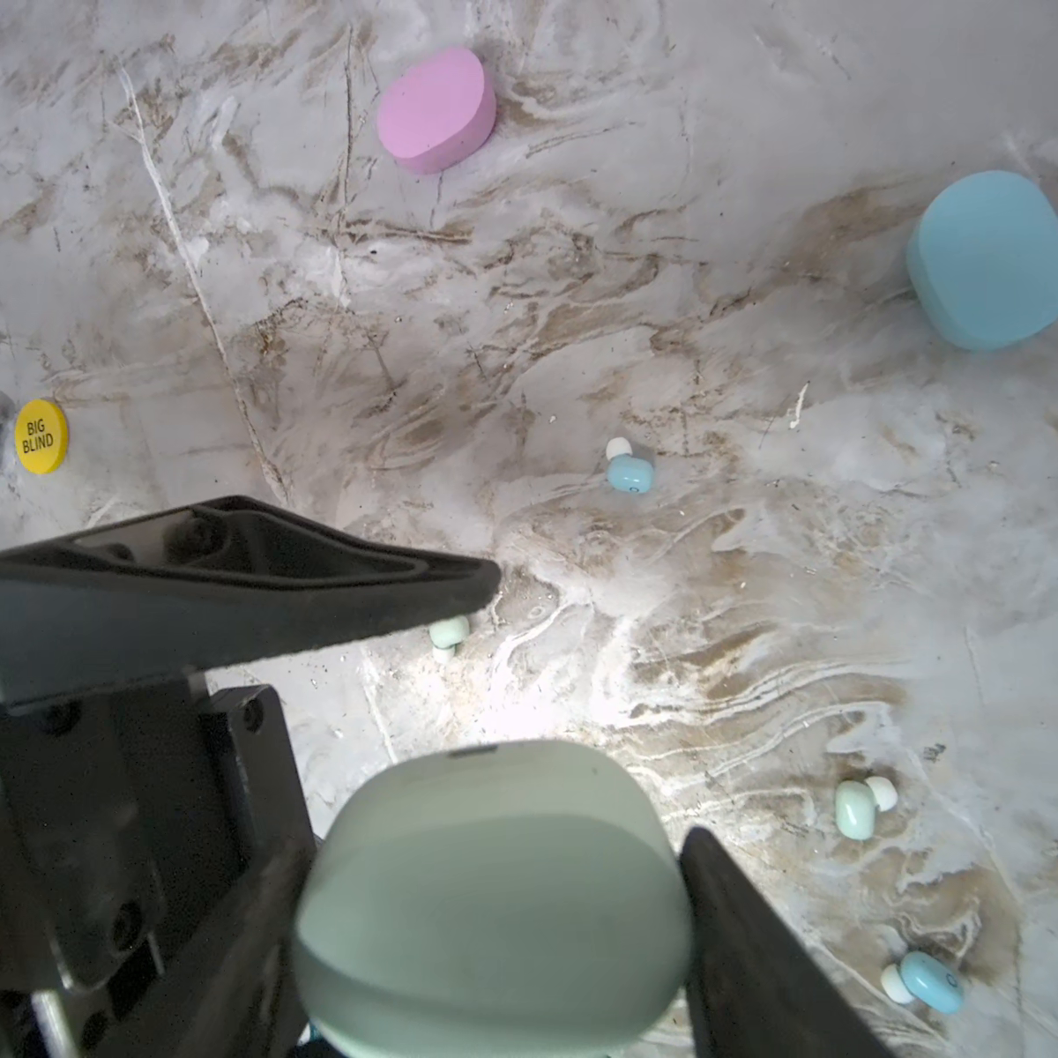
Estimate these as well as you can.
Query: In a horizontally flipped, selfie-style version of this photo, is the blue case at pixel (x=992, y=261) on the right or left?
Result: Left
Query: Before grasping, the arm should get the blue case at pixel (x=992, y=261) into the image centre. Should the camera yaw left or right?
Result: Right
